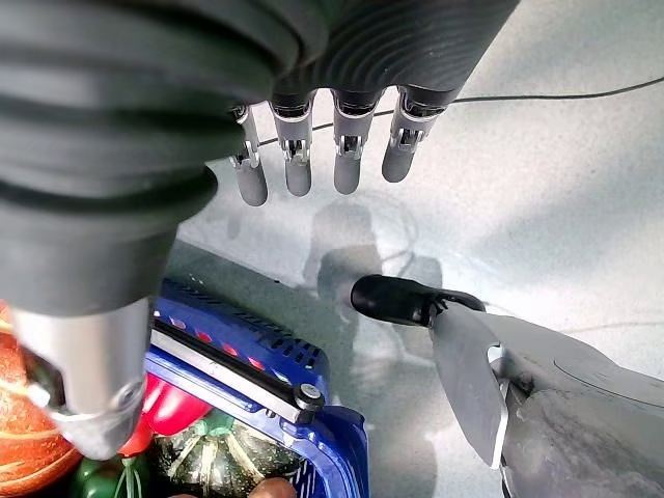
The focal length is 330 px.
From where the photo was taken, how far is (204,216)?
1.842 feet

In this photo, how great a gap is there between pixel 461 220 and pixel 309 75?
1.638ft

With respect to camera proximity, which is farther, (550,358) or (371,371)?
(371,371)

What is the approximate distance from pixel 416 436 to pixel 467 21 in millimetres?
574

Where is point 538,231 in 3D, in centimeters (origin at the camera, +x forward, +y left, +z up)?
(49.5, -33.7, 4.9)

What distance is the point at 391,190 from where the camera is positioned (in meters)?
0.53

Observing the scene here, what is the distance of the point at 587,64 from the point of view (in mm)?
480

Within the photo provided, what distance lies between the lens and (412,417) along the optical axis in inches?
20.47

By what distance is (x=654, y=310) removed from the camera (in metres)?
0.47

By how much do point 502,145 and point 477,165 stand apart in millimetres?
45

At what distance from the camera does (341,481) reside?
19.7 centimetres

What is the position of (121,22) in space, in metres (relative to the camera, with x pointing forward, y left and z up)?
(0.034, 0.020, 0.025)

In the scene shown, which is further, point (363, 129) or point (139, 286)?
point (363, 129)

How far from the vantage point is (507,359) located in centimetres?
18.3

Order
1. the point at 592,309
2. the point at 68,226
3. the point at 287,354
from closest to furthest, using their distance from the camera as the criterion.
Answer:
the point at 68,226 → the point at 287,354 → the point at 592,309

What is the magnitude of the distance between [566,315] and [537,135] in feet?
0.90

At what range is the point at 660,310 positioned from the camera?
0.47m

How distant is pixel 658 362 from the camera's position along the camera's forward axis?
0.48m

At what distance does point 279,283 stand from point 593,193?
0.50m

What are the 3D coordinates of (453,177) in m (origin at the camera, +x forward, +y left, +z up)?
(0.517, -0.218, 0.137)

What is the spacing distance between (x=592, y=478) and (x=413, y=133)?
13.5 centimetres

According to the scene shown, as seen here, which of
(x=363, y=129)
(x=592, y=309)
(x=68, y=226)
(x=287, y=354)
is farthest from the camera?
(x=592, y=309)

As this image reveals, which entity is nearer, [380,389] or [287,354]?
[287,354]
